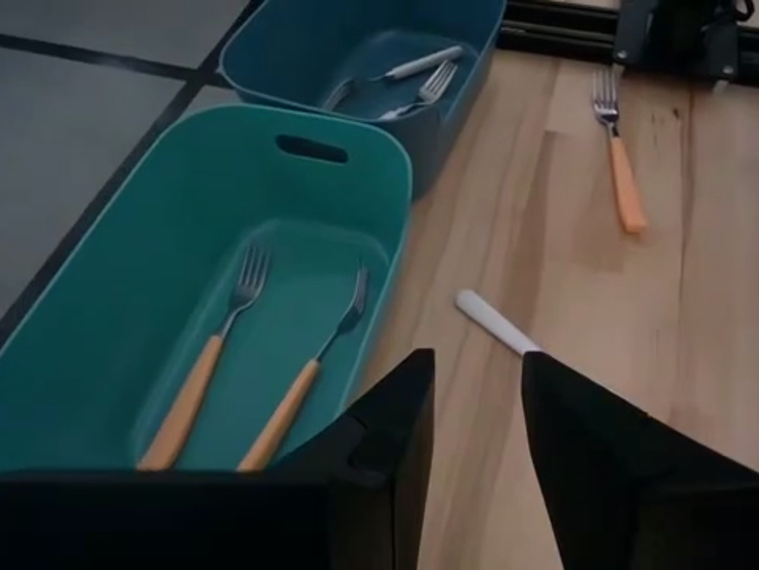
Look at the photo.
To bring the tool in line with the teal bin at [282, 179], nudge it left.
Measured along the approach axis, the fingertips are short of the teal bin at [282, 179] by 33.1 cm.
